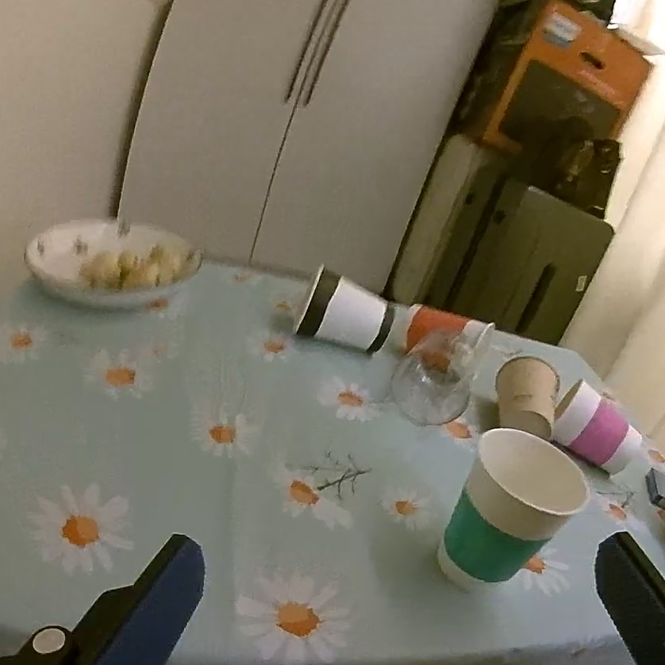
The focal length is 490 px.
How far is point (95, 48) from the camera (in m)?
0.744
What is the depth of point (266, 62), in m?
1.216
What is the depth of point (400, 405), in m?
0.461
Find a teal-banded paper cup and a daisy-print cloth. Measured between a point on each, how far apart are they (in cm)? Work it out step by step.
Teal-banded paper cup: at (486, 540), depth ≈ 27.6 cm
Daisy-print cloth: at (72, 436), depth ≈ 27.9 cm
Gap in the image plane ≈ 28.0 cm
Depth gap = 27.9 − 27.6 = 0.3 cm
Distance = √(gap in the image plane² + depth gap²) = √(28.0² + 0.3²) = 28.0 cm
